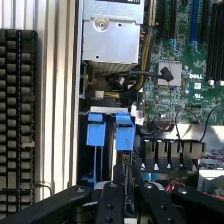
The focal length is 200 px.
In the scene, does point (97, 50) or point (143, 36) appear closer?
point (97, 50)

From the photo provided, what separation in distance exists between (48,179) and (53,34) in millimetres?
285

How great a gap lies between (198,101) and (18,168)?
365mm

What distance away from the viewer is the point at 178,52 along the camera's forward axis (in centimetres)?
37.4

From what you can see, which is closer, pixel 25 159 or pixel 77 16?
pixel 77 16

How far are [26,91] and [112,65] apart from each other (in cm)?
18.3

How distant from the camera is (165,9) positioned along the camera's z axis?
36.2cm

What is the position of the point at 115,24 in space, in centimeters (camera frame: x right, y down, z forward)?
(0.4, -9.5, 21.7)

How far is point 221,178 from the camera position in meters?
0.266

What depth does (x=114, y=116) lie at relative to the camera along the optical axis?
240 mm

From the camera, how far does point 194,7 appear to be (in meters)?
0.366

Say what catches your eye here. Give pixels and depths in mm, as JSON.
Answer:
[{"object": "disk", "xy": [126, 143], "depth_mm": 237}]

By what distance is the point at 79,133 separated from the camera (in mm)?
244

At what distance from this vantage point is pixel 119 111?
23.4 centimetres

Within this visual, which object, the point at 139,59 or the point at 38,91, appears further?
the point at 38,91

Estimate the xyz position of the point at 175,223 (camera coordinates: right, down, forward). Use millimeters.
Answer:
(24, 42, 73)

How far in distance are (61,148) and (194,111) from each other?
10.65 inches

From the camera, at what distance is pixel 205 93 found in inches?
15.22
